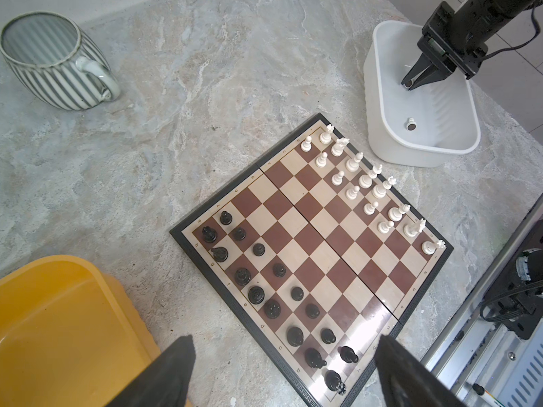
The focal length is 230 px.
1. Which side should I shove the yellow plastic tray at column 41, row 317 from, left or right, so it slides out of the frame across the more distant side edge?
left
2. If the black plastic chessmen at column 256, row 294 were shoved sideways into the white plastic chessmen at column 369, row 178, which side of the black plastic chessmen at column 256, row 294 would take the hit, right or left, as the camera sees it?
right
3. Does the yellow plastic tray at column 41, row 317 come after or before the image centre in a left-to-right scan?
before
